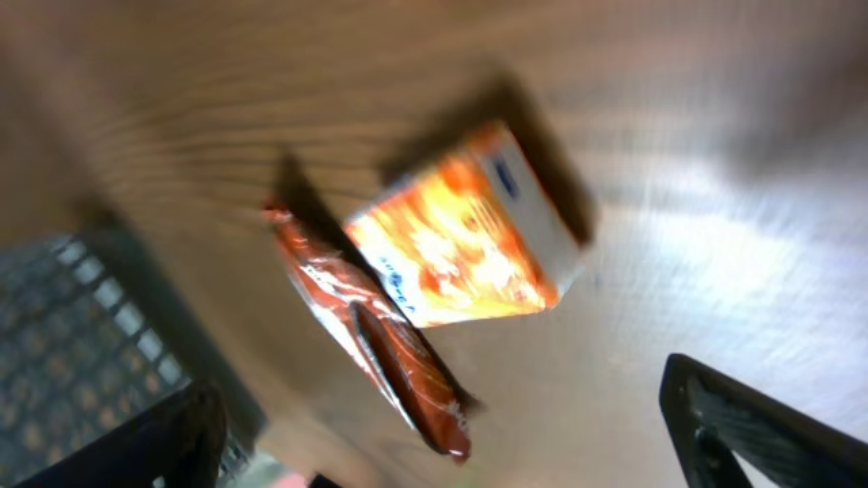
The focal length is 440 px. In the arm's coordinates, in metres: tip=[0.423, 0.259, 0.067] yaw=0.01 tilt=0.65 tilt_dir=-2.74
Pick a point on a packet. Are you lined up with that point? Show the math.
Packet: at (465, 243)
Going straight down, the gripper lands at: (523, 284)
Gap right in the picture ~ -0.018 m
Gap up in the picture ~ 0.007 m
Picture right, in the arm's axes = (cos(yaw), sin(yaw)) = (cos(0.01), sin(0.01)) = (1.000, 0.010)
Picture up, in the arm's axes = (-sin(yaw), cos(yaw)) = (-0.010, 1.000)
Move = gap right * picture right + gap up * picture up = -0.018 * (1.000, 0.010) + 0.007 * (-0.010, 1.000) = (-0.018, 0.007) m
Target = tip + move = (0.423, 0.259) + (-0.018, 0.007) = (0.405, 0.266) m
Length of the move = sqrt((-0.018)**2 + 0.007**2) = 0.019 m
Lined up (within 0.02 m)? 0.019 < 0.02, so yes
